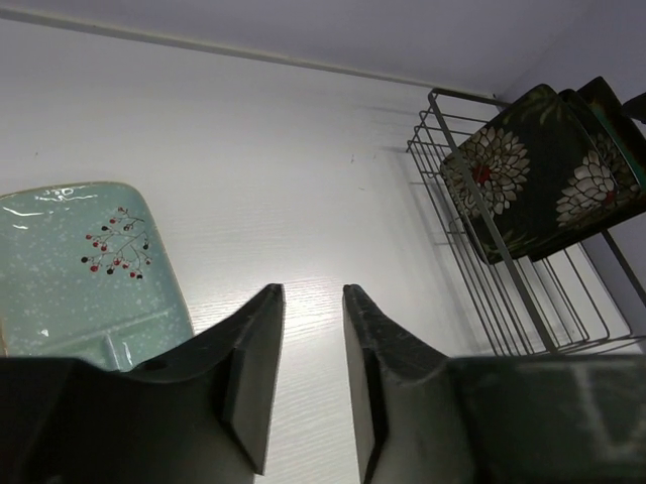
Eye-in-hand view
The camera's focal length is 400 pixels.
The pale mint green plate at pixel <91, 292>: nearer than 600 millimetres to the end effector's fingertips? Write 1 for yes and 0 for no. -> 1
